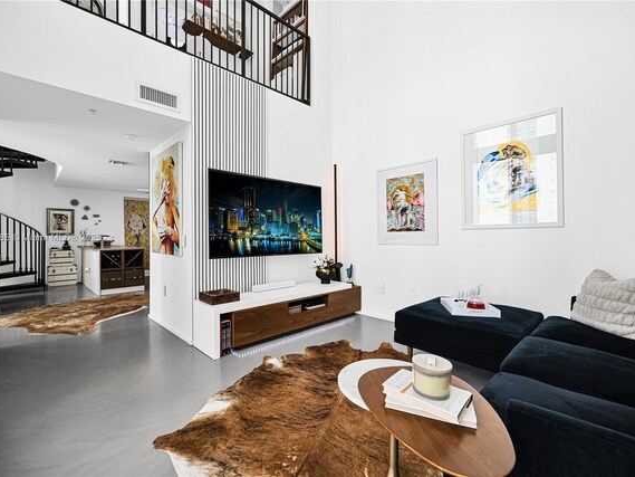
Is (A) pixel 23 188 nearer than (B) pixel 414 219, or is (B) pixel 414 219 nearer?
(B) pixel 414 219

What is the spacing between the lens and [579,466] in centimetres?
93

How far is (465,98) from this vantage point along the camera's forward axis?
3.22 meters

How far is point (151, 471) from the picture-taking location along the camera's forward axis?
4.68ft

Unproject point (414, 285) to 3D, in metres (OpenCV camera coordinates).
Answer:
(1.17, 0.56, 3.64)

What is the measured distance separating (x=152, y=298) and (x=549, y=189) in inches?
183

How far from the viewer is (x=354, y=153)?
4.28 m

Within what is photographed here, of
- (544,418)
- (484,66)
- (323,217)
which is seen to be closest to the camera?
(544,418)

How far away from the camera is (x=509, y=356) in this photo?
5.60 ft

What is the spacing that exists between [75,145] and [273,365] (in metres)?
3.75

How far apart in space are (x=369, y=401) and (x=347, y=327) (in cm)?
247

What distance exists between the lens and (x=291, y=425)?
1735 mm

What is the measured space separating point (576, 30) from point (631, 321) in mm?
2415

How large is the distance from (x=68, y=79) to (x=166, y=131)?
3.22ft

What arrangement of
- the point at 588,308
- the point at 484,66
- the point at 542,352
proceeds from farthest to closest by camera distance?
the point at 484,66 → the point at 588,308 → the point at 542,352

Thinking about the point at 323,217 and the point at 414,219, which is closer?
the point at 414,219

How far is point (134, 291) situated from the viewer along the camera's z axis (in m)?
5.98

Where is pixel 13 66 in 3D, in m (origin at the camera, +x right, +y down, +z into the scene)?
(-2.17, -1.23, 2.14)

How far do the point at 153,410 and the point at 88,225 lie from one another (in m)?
7.30

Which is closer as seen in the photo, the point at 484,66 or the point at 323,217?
the point at 484,66

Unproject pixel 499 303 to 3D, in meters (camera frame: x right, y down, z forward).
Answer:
(1.81, 0.64, 3.01)

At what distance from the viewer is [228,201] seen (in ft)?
10.6

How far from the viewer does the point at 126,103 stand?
8.55ft
